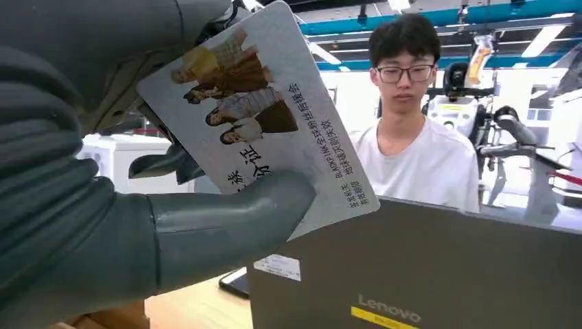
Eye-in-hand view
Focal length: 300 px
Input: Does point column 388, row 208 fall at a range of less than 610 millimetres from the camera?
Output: yes
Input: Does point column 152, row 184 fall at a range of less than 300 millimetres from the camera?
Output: no
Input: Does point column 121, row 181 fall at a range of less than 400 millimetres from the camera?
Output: no
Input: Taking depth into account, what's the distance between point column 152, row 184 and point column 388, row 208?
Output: It's about 55 centimetres.
